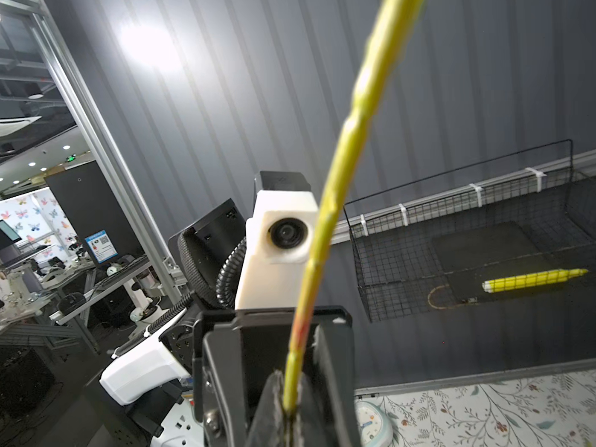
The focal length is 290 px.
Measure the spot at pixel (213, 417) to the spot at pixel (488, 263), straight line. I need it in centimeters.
45.5
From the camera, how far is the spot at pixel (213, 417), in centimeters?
14.5
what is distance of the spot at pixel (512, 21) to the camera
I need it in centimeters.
43.6
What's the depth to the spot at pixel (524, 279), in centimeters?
41.0
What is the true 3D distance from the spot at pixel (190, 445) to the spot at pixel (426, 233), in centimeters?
51.2
